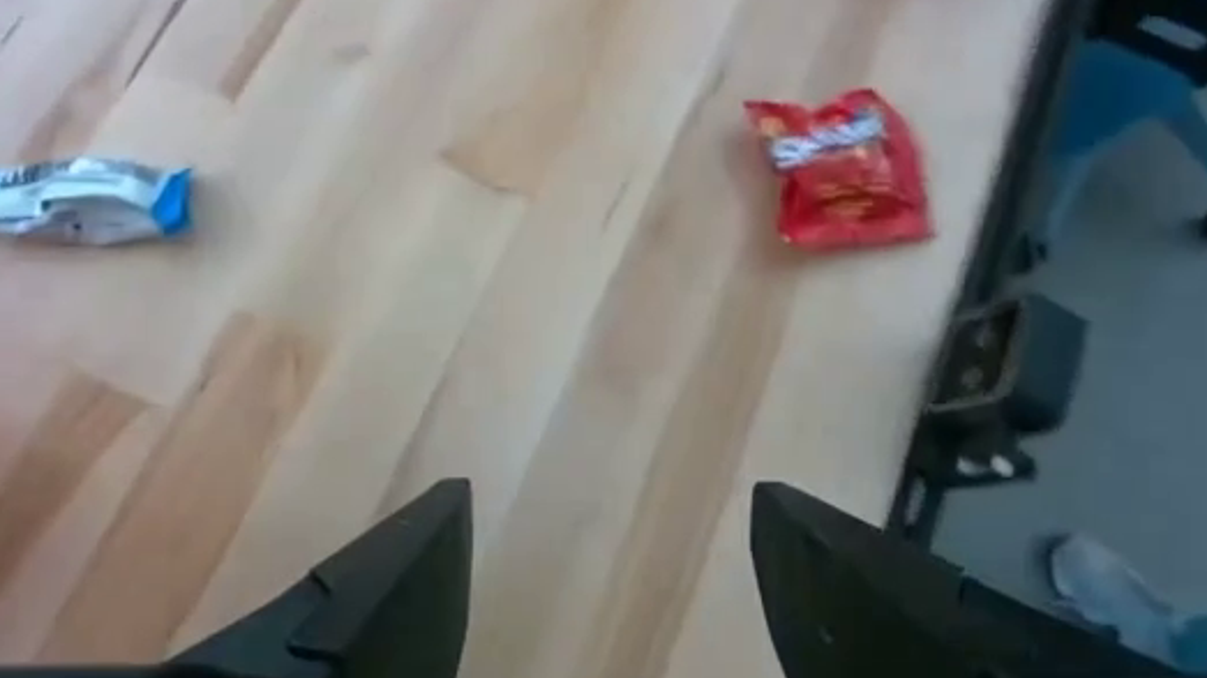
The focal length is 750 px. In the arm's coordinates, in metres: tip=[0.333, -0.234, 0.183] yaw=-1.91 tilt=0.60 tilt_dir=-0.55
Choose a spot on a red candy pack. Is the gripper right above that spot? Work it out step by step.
Red candy pack: at (845, 155)
Going straight down, the gripper lands at: (506, 545)
Gap right in the picture ≈ 0.139 m
Gap up in the picture ≈ 0.162 m
Picture right, in the arm's axes = (cos(yaw), sin(yaw)) = (cos(-1.91), sin(-1.91)) = (-0.333, -0.943)
Picture up, in the arm's axes = (-sin(yaw), cos(yaw)) = (0.943, -0.333)
Move = gap right × picture right + gap up × picture up = 0.139 × (-0.333, -0.943) + 0.162 × (0.943, -0.333) = (0.106, -0.185) m
Target = tip + move = (0.333, -0.234) + (0.106, -0.185) = (0.439, -0.419) m
Distance to move = √(0.106² + (-0.185)²) = 0.213 m
Lined up (within 0.02 m)? 0.213 ≥ 0.02, so no
